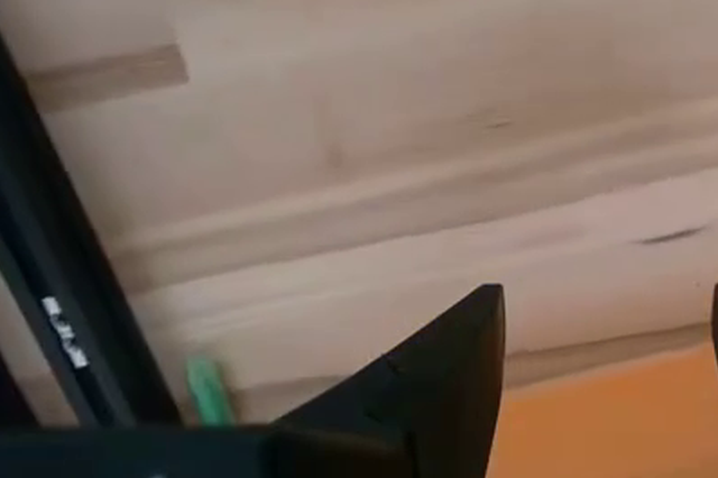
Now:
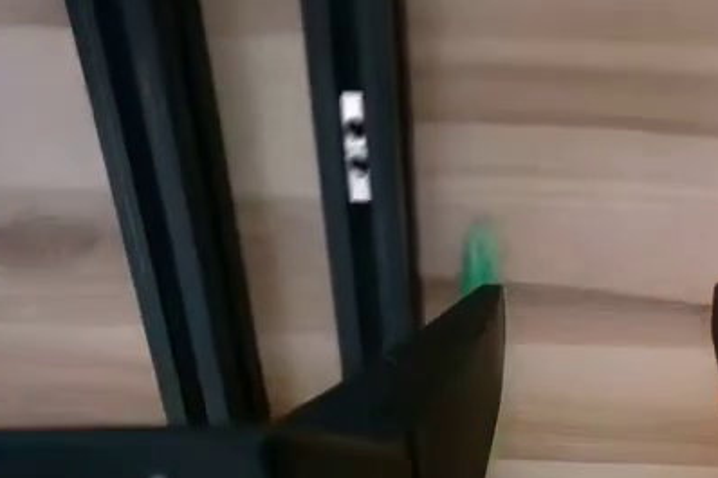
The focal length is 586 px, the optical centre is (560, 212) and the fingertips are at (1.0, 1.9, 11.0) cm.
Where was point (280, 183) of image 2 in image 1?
[19, 369]
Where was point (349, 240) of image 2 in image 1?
[84, 395]
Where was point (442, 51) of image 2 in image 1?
[133, 241]
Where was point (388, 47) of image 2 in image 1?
[67, 257]
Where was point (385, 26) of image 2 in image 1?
[60, 245]
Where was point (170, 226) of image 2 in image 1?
out of view
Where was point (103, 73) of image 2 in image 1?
out of view
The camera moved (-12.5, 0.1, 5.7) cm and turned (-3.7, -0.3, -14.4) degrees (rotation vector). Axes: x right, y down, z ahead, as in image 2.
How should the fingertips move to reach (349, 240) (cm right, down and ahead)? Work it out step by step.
In image 1: (84, 395)
Lens distortion: small
With the camera's turn undone = (84, 395) rotated by (3.7, 0.3, 14.4) degrees = (69, 233)
Disparity in x = 69 - 349 = -280 px
Pixels from centre = 69 - 560 = -491 px
Depth = (focal length * move right - pixels from centre * move ahead) / disparity = (586 * (-12.5) - (-491) * 5.7) / (-280) = (-7325 - (-2798.7)) / (-280) = -4526.3 / (-280) = 16.2 cm
Right of the camera = (x - centre x) * depth / focal length = (349 - 560) * 16.2 / 586 = -5.8 cm
Down from the camera = (y - centre y) * depth / focal length = (240 - 212) * 16.2 / 586 = 0.8 cm
From the fingertips = (right, down, depth) - fingertips = (-5.8, 0.8, 16.2) - (1.0, 1.9, 11.0) = (-6.8, -1.1, 5.2) cm
Between the fingers? no
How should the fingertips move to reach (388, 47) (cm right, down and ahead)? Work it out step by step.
In image 1: (67, 257)
Lens distortion: small
With the camera's turn undone = (67, 257) rotated by (3.7, 0.3, 14.4) degrees = (79, 96)
Disparity in x = 79 - 388 = -309 px
Pixels from centre = 79 - 560 = -481 px
Depth = (focal length * move right - pixels from centre * move ahead) / disparity = (586 * (-12.5) - (-481) * 5.7) / (-309) = (-7325 - (-2741.7)) / (-309) = -4583.3 / (-309) = 14.8 cm
Right of the camera = (x - centre x) * depth / focal length = (388 - 560) * 14.8 / 586 = -4.3 cm
Down from the camera = (y - centre y) * depth / focal length = (47 - 212) * 14.8 / 586 = -4.2 cm
From the fingertips = (right, down, depth) - fingertips = (-4.3, -4.2, 14.8) - (1.0, 1.9, 11.0) = (-5.3, -6.1, 3.8) cm
Between the fingers? no
